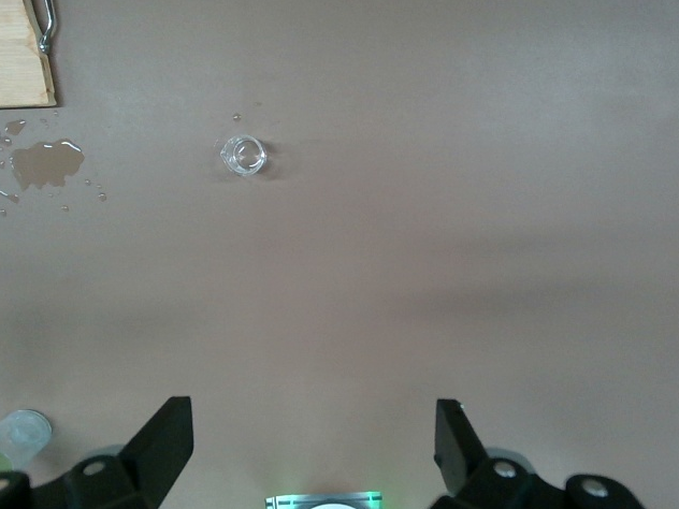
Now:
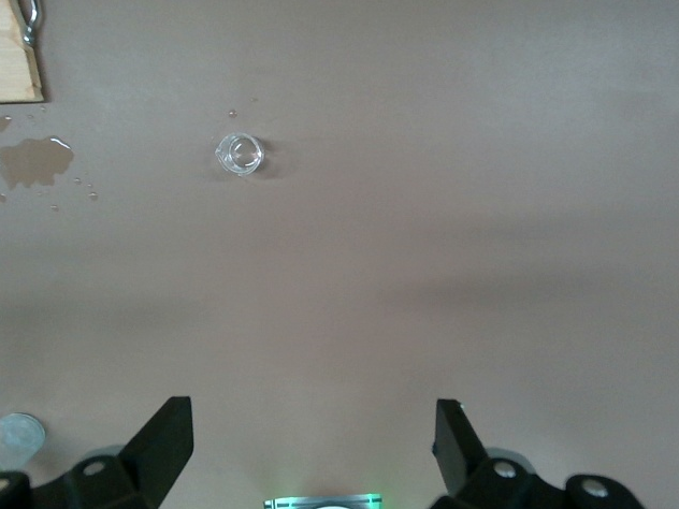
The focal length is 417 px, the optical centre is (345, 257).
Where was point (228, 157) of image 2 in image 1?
[232, 158]
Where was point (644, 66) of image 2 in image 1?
[631, 71]
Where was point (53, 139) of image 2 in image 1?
[64, 142]
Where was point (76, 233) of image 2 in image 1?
[85, 233]
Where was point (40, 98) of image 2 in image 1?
[53, 102]
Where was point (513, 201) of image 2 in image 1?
[507, 201]
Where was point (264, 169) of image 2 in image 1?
[267, 170]
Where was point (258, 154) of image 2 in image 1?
[261, 155]
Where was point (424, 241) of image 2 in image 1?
[422, 240]
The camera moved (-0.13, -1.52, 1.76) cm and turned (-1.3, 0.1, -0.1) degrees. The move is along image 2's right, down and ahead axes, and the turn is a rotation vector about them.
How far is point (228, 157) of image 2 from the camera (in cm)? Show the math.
Same point in image 1: (232, 158)
Lens distortion: small
With the camera's turn undone = (232, 158) rotated by (1.3, -0.1, 0.1) degrees = (231, 148)
Shift in y = 148 - 157 = -9 px, too small to triangulate
Estimated depth ≈ 53.7 cm
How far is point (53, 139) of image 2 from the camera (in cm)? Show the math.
Same point in image 1: (64, 142)
Lens distortion: small
With the camera's turn undone = (64, 142) rotated by (1.3, -0.1, 0.1) degrees = (61, 131)
Shift in x = 61 - 53 = 8 px, too small to triangulate
Estimated depth ≈ 52.2 cm
